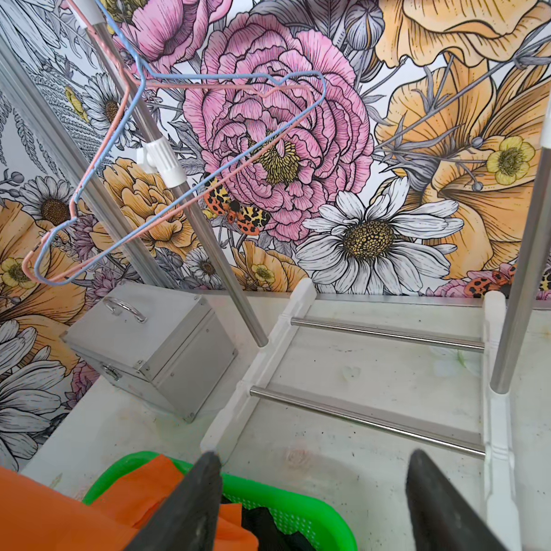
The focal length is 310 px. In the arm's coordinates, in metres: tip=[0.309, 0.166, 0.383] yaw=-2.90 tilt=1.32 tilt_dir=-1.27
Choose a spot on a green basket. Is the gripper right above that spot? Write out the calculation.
Green basket: pixel (300, 513)
Going straight down, the gripper lands: below the image
Error right in the image ≈ -0.089 m
Error up in the image ≈ 0.067 m
Image right, in the arm's axes = (cos(yaw), sin(yaw)) = (cos(-2.90), sin(-2.90)) = (-0.971, -0.239)
Image up, in the arm's axes = (-sin(yaw), cos(yaw)) = (0.239, -0.971)
Move = error right × image right + error up × image up = -0.089 × (-0.971, -0.239) + 0.067 × (0.239, -0.971) = (0.102, -0.044) m
New position = tip + move = (0.309, 0.166) + (0.102, -0.044) = (0.411, 0.122) m
Distance to move = √(0.102² + (-0.044)²) = 0.111 m
Lined up (within 0.02 m)? 0.111 ≥ 0.02, so no
